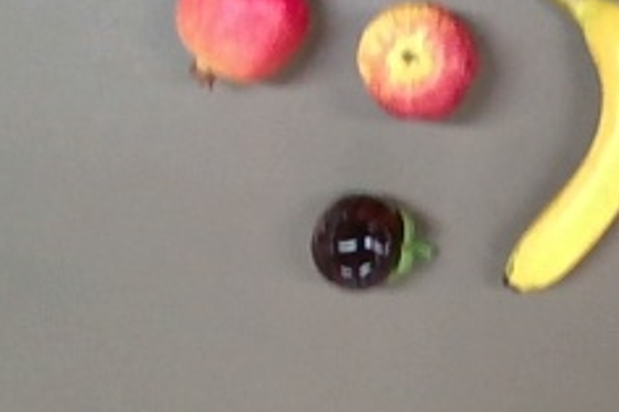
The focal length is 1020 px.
Operator: Looking at the picture, what's the actual width of the apple at (420,59)?
Options: 1 centimetre | 7 centimetres | 4 centimetres | 2 centimetres
Robot: 7 centimetres
